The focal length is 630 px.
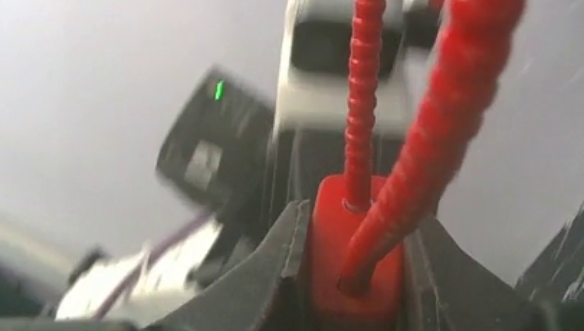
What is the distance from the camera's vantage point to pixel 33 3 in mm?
768

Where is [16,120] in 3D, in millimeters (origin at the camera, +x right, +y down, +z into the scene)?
(-344, -59, 833)

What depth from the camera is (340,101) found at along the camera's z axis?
0.814 feet

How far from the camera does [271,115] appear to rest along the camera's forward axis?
322 millimetres

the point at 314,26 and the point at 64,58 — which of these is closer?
the point at 314,26

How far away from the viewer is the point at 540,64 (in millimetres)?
707

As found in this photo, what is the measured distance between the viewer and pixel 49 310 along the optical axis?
34.74 inches

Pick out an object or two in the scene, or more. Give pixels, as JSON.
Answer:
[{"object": "cable lock", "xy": [356, 285]}]

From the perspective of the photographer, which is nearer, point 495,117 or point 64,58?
point 495,117

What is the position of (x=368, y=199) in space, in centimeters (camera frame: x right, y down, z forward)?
(1.6, 0.7, 12.4)

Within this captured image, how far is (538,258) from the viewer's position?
0.737 m

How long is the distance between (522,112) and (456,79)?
72.8cm

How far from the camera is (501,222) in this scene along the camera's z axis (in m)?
0.797

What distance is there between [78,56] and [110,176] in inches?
6.26

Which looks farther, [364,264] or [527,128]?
[527,128]

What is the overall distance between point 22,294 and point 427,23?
813 millimetres

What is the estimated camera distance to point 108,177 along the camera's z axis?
848 millimetres
